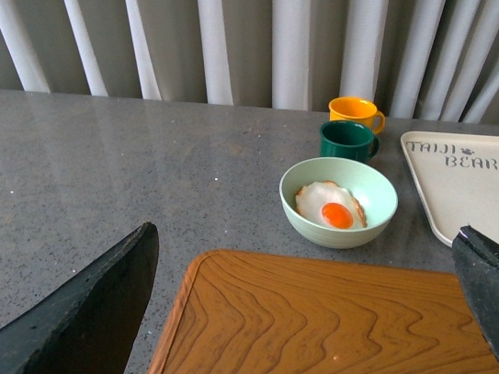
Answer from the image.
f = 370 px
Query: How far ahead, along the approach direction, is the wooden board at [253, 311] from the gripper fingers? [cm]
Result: 13.7
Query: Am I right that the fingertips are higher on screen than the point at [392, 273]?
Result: yes
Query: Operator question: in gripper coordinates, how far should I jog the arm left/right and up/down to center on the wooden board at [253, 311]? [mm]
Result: left 23 and down 213
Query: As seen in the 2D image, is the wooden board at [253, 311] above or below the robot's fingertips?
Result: below
